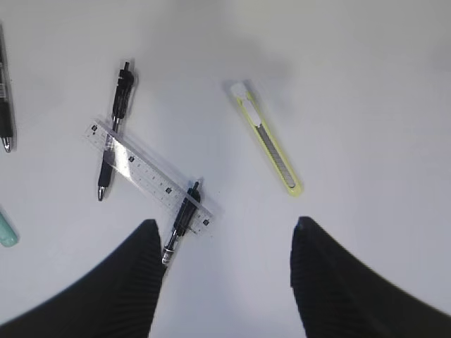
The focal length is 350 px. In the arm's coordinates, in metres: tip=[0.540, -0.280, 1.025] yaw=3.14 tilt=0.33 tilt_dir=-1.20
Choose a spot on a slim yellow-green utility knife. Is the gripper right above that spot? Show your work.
Slim yellow-green utility knife: pixel (243, 96)
Going straight down, the gripper lands at: (247, 152)
Gap right in the image ≈ -0.004 m
Gap up in the image ≈ 0.056 m
Image right, in the arm's axes = (cos(yaw), sin(yaw)) = (cos(3.14), sin(3.14)) = (-1.000, 0.002)
Image up, in the arm's axes = (-sin(yaw), cos(yaw)) = (-0.002, -1.000)
Move = gap right × image right + gap up × image up = -0.004 × (-1.000, 0.002) + 0.056 × (-0.002, -1.000) = (0.004, -0.056) m
Target = tip + move = (0.540, -0.280) + (0.004, -0.056) = (0.544, -0.336) m
Distance to move = √(0.004² + (-0.056)²) = 0.056 m
Lined up (within 0.02 m)? 0.056 ≥ 0.02, so no
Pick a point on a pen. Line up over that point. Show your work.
Pen: pixel (125, 80)
Going straight down, the gripper lands at: (247, 152)
Gap right in the image ≈ -0.124 m
Gap up in the image ≈ 0.073 m
Image right, in the arm's axes = (cos(yaw), sin(yaw)) = (cos(3.14), sin(3.14)) = (-1.000, 0.002)
Image up, in the arm's axes = (-sin(yaw), cos(yaw)) = (-0.002, -1.000)
Move = gap right × image right + gap up × image up = -0.124 × (-1.000, 0.002) + 0.073 × (-0.002, -1.000) = (0.124, -0.073) m
Target = tip + move = (0.540, -0.280) + (0.124, -0.073) = (0.664, -0.353) m
Distance to move = √(0.124² + (-0.073)²) = 0.144 m
Lined up to begin with (within 0.02 m)? 0.144 ≥ 0.02, so no
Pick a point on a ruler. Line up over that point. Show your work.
Ruler: pixel (132, 163)
Going straight down, the gripper lands at: (247, 152)
Gap right in the image ≈ -0.117 m
Gap up in the image ≈ -0.011 m
Image right, in the arm's axes = (cos(yaw), sin(yaw)) = (cos(3.14), sin(3.14)) = (-1.000, 0.002)
Image up, in the arm's axes = (-sin(yaw), cos(yaw)) = (-0.002, -1.000)
Move = gap right × image right + gap up × image up = -0.117 × (-1.000, 0.002) + (-0.011) × (-0.002, -1.000) = (0.117, 0.011) m
Target = tip + move = (0.540, -0.280) + (0.117, 0.011) = (0.657, -0.269) m
Distance to move = √(0.117² + 0.011²) = 0.118 m
Lined up to begin with (within 0.02 m)? 0.118 ≥ 0.02, so no
